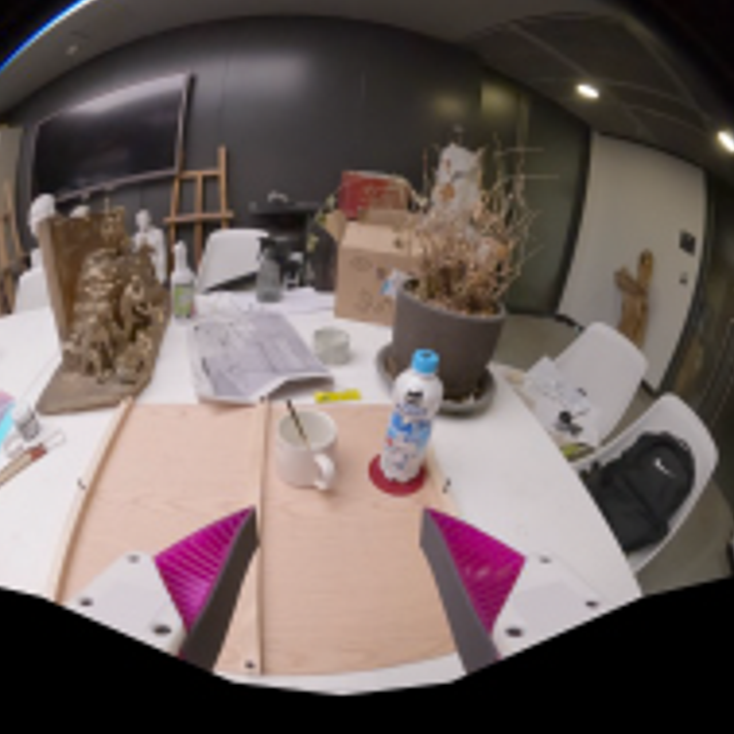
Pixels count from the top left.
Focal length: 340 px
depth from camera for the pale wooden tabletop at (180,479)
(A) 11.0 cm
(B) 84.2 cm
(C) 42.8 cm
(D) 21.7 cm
C
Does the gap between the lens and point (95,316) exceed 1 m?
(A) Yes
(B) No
B
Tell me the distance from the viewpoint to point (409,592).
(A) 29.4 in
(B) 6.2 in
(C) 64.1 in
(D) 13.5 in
D
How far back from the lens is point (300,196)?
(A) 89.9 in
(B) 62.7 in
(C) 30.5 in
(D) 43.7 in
A
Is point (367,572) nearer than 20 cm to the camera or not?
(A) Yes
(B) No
B
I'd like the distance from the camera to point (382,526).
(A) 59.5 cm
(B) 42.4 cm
B
